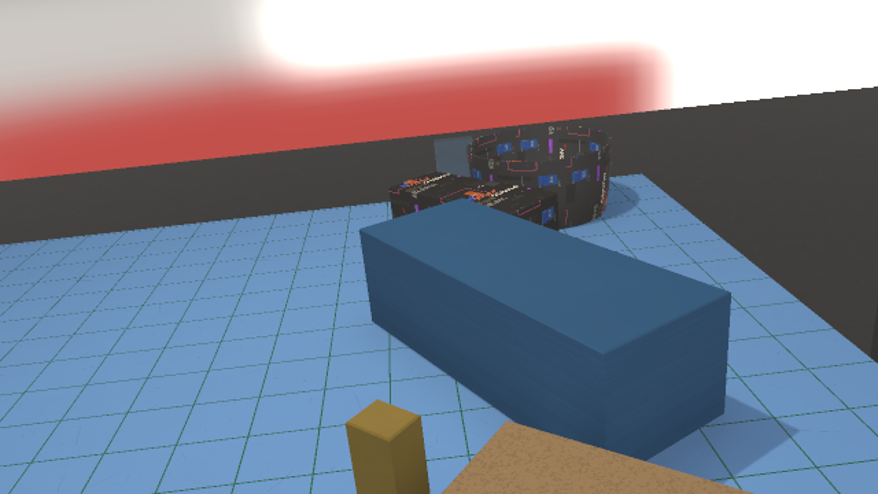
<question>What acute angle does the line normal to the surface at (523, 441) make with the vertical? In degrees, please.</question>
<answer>0</answer>
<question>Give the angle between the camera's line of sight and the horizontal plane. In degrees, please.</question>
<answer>21</answer>
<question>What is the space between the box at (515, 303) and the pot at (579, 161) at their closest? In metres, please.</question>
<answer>0.116</answer>
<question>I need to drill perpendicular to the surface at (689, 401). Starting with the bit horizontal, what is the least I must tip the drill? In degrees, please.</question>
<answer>0</answer>
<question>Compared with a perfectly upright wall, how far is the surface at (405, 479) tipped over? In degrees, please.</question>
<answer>0</answer>
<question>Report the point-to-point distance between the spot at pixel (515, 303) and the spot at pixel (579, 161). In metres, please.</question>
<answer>0.304</answer>
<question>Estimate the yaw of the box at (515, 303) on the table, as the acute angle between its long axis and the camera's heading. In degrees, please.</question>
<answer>32</answer>
